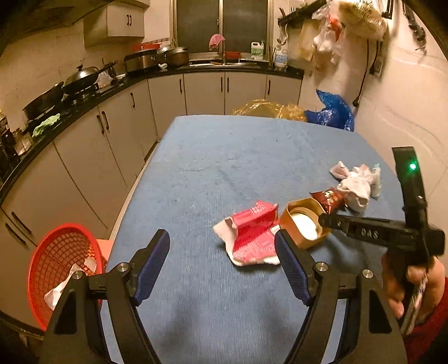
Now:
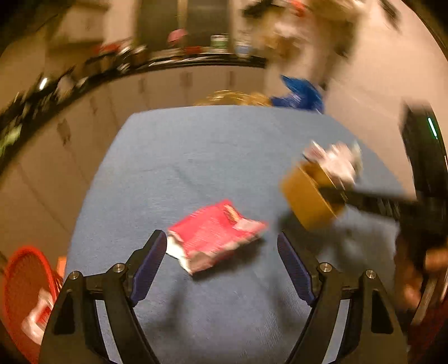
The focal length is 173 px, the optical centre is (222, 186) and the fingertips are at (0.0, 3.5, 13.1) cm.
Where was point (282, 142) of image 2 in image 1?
[312, 157]
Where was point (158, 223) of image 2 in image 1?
[202, 216]
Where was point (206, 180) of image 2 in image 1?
[245, 183]
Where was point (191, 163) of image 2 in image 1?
[232, 167]
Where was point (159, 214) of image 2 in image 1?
[203, 209]
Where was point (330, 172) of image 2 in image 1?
[349, 190]
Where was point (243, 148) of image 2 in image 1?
[278, 159]
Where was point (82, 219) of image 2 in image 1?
[132, 206]
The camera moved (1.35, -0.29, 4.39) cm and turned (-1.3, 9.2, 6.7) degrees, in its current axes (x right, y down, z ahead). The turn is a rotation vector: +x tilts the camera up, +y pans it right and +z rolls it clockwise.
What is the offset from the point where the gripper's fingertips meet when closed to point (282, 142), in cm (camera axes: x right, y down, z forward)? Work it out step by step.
Same point in image 1: (312, 157)
Lens distortion: too large to triangulate
Estimated depth ~ 33.0 cm
Right of the camera ~ 12.2 cm
Down from the camera ~ -9.0 cm
Offset = (right, down, depth) - fingertips = (12.2, -9.0, 33.0) - (0.0, 3.5, 13.1) = (12.2, -12.5, 19.9) cm
If I closed now, would that point be between the fingertips? no
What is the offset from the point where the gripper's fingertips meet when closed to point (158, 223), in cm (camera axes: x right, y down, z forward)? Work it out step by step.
Same point in image 1: (202, 216)
Lens distortion: too large to triangulate
Estimated depth ~ 18.6 cm
Right of the camera ~ -7.4 cm
Down from the camera ~ 4.3 cm
Offset = (right, down, depth) - fingertips = (-7.4, 4.3, 18.6) - (0.0, 3.5, 13.1) = (-7.4, 0.8, 5.5) cm
If I closed now, would that point be between the fingertips? no
